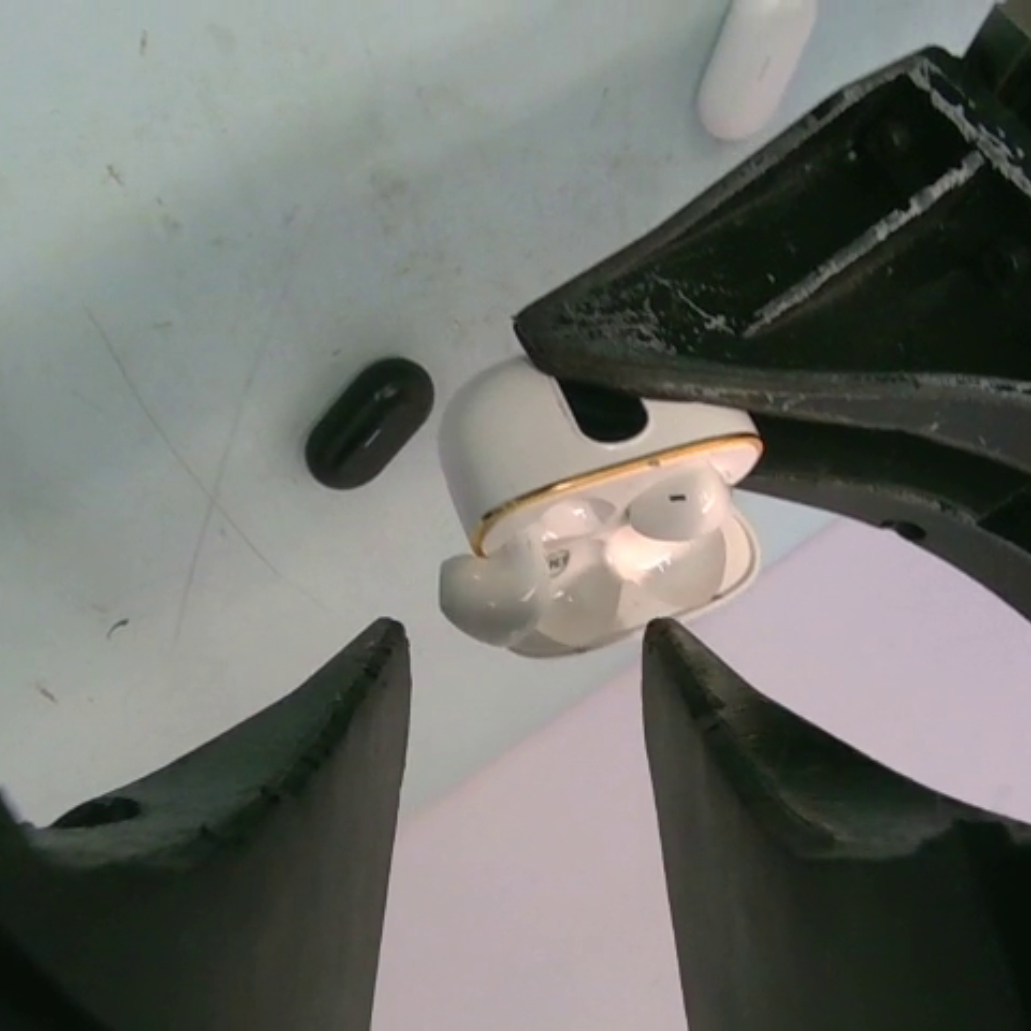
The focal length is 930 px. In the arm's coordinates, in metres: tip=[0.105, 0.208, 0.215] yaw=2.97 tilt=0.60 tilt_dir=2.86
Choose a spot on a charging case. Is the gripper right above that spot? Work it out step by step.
Charging case: at (559, 449)
Where the gripper would land: (498, 600)
Error right in the picture ≈ 0.018 m
Error up in the picture ≈ 0.017 m
Picture right, in the arm's axes = (cos(yaw), sin(yaw)) = (cos(2.97), sin(2.97)) = (-0.985, 0.171)
Picture up, in the arm's axes = (-sin(yaw), cos(yaw)) = (-0.171, -0.985)
Move = error right · picture right + error up · picture up = 0.018 · (-0.985, 0.171) + 0.017 · (-0.171, -0.985) = (-0.021, -0.014) m
Goal = tip + move = (0.105, 0.208) + (-0.021, -0.014) = (0.084, 0.194) m
Length of the move = √((-0.021)² + (-0.014)²) = 0.025 m
Lined up (within 0.02 m)? 0.025 ≥ 0.02, so no
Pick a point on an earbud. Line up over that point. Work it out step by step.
Earbud: at (679, 510)
Where the gripper would land: (498, 600)
Error right in the picture ≈ 0.032 m
Error up in the picture ≈ 0.008 m
Picture right, in the arm's axes = (cos(yaw), sin(yaw)) = (cos(2.97), sin(2.97)) = (-0.985, 0.171)
Picture up, in the arm's axes = (-sin(yaw), cos(yaw)) = (-0.171, -0.985)
Move = error right · picture right + error up · picture up = 0.032 · (-0.985, 0.171) + 0.008 · (-0.171, -0.985) = (-0.033, -0.002) m
Goal = tip + move = (0.105, 0.208) + (-0.033, -0.002) = (0.072, 0.206) m
Length of the move = √((-0.033)² + (-0.002)²) = 0.033 m
Already lined up (within 0.02 m)? 0.033 ≥ 0.02, so no
